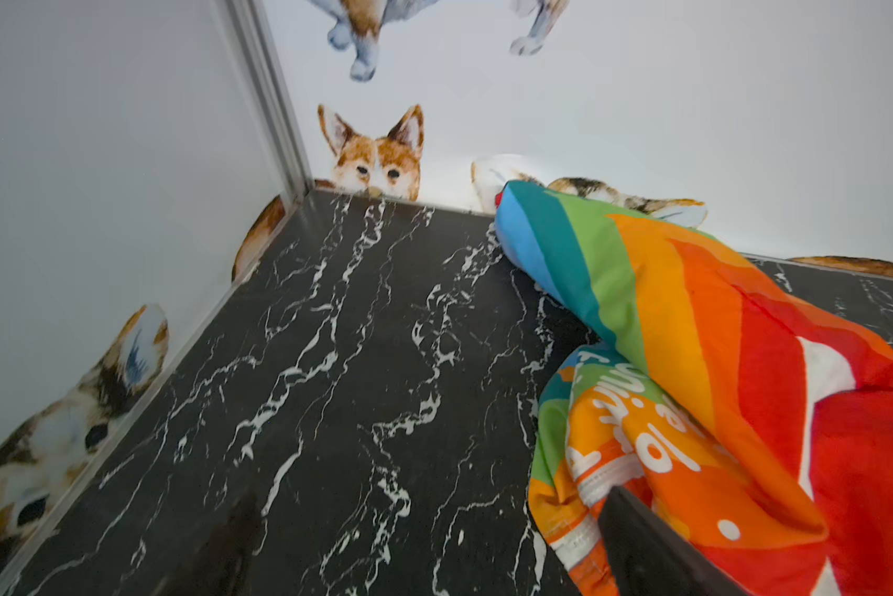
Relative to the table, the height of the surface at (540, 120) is 10.1 cm.
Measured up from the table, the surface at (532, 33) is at 17.7 cm.
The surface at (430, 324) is 0.0 cm above the table.
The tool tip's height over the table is 18.3 cm.
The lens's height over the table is 28.9 cm.
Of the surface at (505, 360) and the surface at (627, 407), the surface at (627, 407) is higher.
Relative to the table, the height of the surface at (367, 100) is 10.2 cm.
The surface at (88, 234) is 9.4 cm above the table.
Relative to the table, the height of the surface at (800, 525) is 10.4 cm.
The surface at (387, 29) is 17.4 cm above the table.
